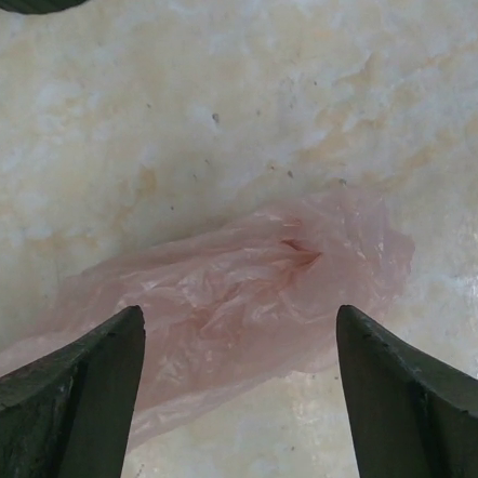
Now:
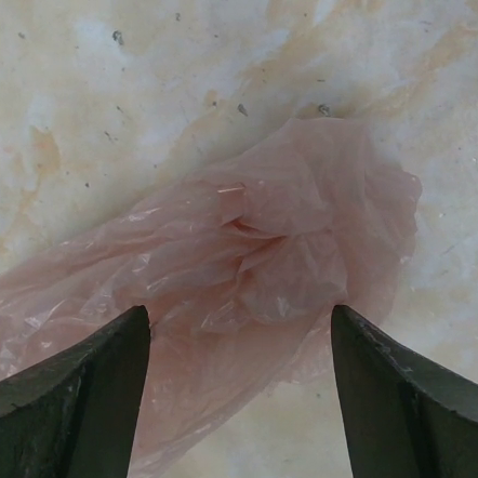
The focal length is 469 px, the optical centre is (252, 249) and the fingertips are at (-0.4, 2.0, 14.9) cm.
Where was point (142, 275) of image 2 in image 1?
[222, 268]
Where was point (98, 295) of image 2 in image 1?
[190, 279]
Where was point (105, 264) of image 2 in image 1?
[197, 259]
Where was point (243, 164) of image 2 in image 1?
[300, 208]
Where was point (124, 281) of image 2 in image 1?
[209, 271]
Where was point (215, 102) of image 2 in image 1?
[273, 167]
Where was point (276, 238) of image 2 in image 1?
[315, 254]
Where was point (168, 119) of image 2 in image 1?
[239, 173]
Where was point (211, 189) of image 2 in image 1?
[277, 221]
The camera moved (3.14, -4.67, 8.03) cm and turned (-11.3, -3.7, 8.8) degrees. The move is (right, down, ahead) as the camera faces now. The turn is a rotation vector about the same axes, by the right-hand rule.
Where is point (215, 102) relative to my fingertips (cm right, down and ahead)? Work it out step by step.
In image 1: (273, 167)
Lens distortion: small
With the camera's turn undone = (273, 167) rotated by (11.3, 3.7, -8.8) degrees = (285, 62)
Disparity in x = 285 − 215 = 70 px
Pixels from centre = 285 − 252 = 33 px
Depth = (focal length × move right − pixels from centre × move ahead) / disparity = (469 × 3.14 − 33 × 8.03) / 70 = (1472.66 − 264.99) / 70 = 1207.67 / 70 = 17.3 cm
Right of the camera = (x − centre x) × depth / focal length = (215 − 252) × 17.3 / 469 = -1.4 cm
Down from the camera = (y − centre y) × depth / focal length = (102 − 249) × 17.3 / 469 = -5.4 cm
From the fingertips = (right, down, depth) − fingertips = (-1.4, -5.4, 17.3) − (-0.4, 2.0, 14.9) = (-1.0, -7.4, 2.4) cm
Would closing now pinch that exact spot? no
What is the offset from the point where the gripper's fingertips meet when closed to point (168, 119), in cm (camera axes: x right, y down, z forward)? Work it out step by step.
In image 1: (239, 173)
Lens distortion: small
With the camera's turn undone = (239, 173) rotated by (11.3, 3.7, -8.8) degrees = (250, 75)
Disparity in x = 250 − 168 = 82 px
Pixels from centre = 250 − 252 = -2 px
Depth = (focal length × move right − pixels from centre × move ahead) / disparity = (469 × 3.14 − (-2) × 8.03) / 82 = (1472.66 − (-16.06)) / 82 = 1488.72 / 82 = 18.2 cm
Right of the camera = (x − centre x) × depth / focal length = (168 − 252) × 18.2 / 469 = -3.3 cm
Down from the camera = (y − centre y) × depth / focal length = (119 − 249) × 18.2 / 469 = -5.0 cm
From the fingertips = (right, down, depth) − fingertips = (-3.3, -5.0, 18.2) − (-0.4, 2.0, 14.9) = (-2.9, -7.0, 3.3) cm
Would closing now pinch that exact spot? no
